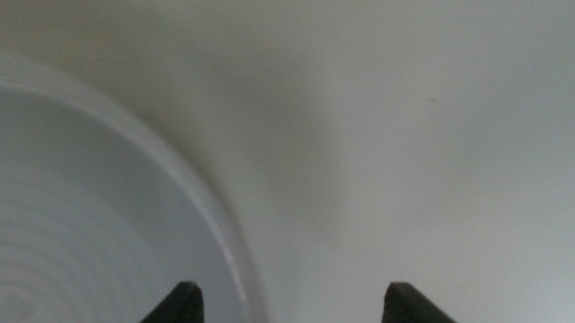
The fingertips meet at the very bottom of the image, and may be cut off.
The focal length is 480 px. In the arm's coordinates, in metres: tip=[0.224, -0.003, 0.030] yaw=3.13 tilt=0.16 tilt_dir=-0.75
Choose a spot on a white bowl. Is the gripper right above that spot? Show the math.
White bowl: at (78, 221)
Where the gripper would land: (291, 310)
Error right in the picture ≈ -0.057 m
Error up in the picture ≈ 0.021 m
Picture right, in the arm's axes = (cos(yaw), sin(yaw)) = (cos(3.13), sin(3.13)) = (-1.000, 0.012)
Picture up, in the arm's axes = (-sin(yaw), cos(yaw)) = (-0.012, -1.000)
Move = error right * picture right + error up * picture up = -0.057 * (-1.000, 0.012) + 0.021 * (-0.012, -1.000) = (0.057, -0.022) m
Goal = tip + move = (0.224, -0.003) + (0.057, -0.022) = (0.281, -0.025) m
Distance to move = sqrt(0.057^2 + (-0.022)^2) = 0.061 m
Lined up (within 0.02 m)? 0.061 >= 0.02, so no
